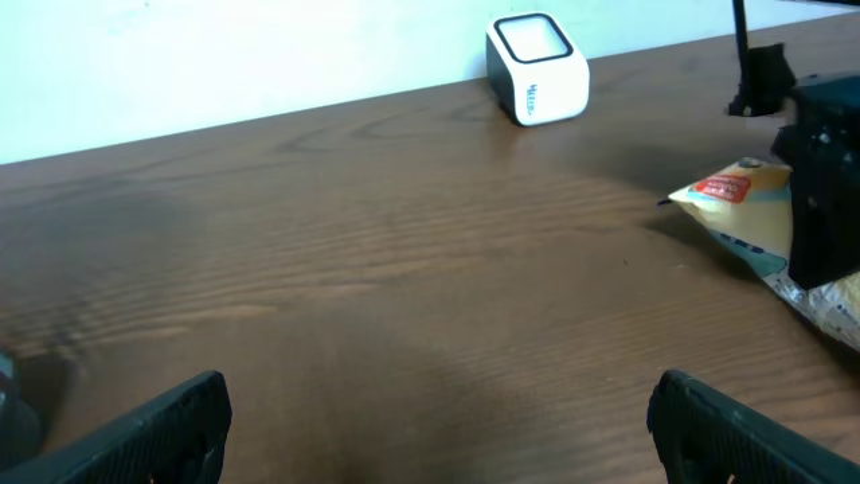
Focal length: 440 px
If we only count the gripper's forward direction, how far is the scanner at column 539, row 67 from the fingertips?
Approx. 403 mm
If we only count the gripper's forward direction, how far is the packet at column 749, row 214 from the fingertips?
Approx. 177 mm
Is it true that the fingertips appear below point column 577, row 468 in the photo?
No
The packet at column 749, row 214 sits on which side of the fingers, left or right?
Right
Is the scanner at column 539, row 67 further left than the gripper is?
No
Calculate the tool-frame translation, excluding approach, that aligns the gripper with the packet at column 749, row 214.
Right by 195 mm, then down by 30 mm
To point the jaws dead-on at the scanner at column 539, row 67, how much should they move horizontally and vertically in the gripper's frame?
Right by 107 mm, then up by 37 mm
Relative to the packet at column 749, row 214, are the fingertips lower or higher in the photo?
Lower
